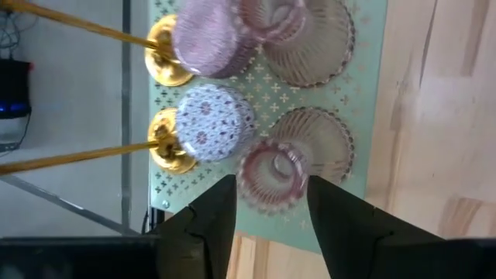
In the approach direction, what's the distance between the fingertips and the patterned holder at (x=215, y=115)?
3.8 in along the approach axis.
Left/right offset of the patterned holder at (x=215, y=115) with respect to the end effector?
1.5 in left to line up with the patterned holder at (x=215, y=115).
